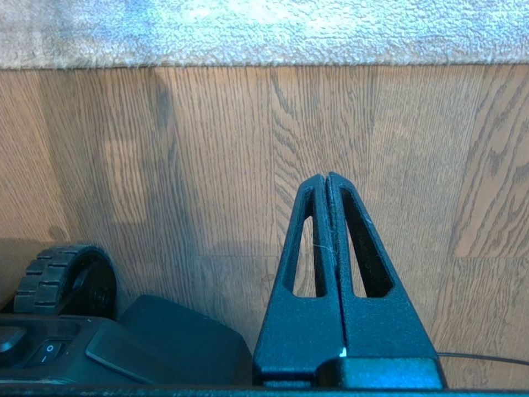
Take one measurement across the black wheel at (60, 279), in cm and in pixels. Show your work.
Physical span ≈ 12.1 cm
Edges: (22, 278), (115, 281)
Apparent span = √((115 − 22)² + (281 − 278)²) = 93 px
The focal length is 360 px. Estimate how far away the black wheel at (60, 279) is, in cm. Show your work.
Distance = focal length × physical span ÷ apparent span = 360 × 12.1 ÷ 93 = 46.8 cm
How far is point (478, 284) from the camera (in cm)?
53.3
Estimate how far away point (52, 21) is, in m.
0.392
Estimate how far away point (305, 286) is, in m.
0.542
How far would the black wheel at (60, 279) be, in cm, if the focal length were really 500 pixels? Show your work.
Distance = focal length × physical span ÷ apparent span = 500 × 12.1 ÷ 93 = 65.1 cm
